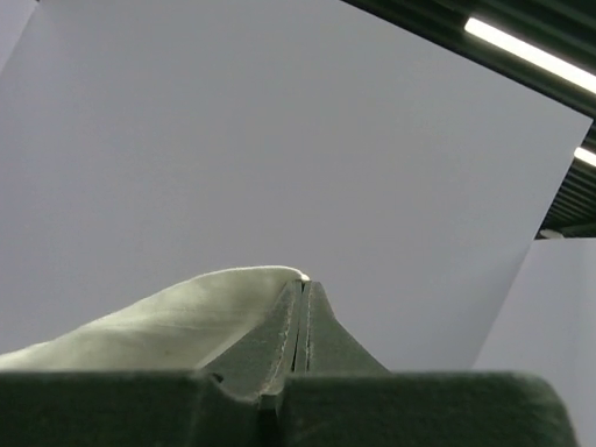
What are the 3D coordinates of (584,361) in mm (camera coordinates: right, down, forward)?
(434, 209, 659)

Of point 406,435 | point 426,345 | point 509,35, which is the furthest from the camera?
point 509,35

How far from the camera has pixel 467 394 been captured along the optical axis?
0.032 meters

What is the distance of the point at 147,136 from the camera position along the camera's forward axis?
3.271ft

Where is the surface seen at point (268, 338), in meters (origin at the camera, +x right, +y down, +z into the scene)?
(-0.006, 0.024, 0.096)

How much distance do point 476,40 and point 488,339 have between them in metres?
2.603

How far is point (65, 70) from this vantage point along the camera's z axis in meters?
1.024

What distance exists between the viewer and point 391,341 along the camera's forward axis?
930mm

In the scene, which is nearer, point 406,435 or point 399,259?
point 406,435

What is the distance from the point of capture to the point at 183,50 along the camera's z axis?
1004 millimetres

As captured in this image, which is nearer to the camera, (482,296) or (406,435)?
(406,435)

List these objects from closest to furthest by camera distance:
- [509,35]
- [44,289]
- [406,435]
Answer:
[406,435] < [44,289] < [509,35]

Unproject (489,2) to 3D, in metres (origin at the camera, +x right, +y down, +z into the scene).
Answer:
(1.184, -1.364, 2.760)

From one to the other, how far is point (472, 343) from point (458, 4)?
261.0 centimetres

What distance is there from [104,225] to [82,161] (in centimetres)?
14.8

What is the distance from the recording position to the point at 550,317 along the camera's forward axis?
0.783m

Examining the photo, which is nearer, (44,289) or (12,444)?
(12,444)

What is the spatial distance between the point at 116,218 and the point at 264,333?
96.7 cm

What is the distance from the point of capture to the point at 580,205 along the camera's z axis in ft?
11.982

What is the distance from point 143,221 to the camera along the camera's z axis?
985 mm

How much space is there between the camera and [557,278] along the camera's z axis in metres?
0.822

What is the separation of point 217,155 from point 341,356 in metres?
0.931

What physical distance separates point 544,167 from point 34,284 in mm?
1115
